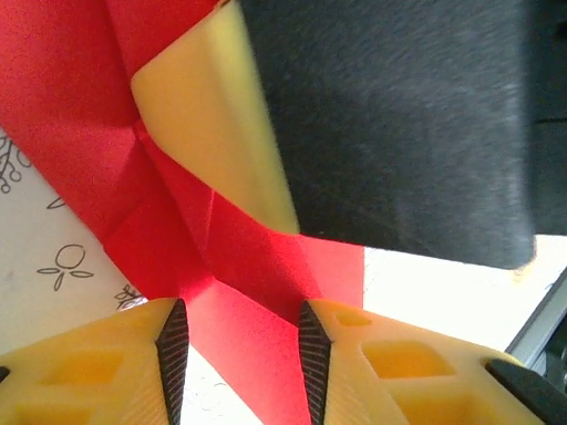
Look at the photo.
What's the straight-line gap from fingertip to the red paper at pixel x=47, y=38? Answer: 0.069 m.
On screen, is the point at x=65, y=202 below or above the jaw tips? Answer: Above.
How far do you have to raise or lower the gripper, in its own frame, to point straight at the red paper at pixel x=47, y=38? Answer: Up by 0.058 m.
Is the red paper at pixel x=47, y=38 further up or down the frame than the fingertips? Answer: Up.
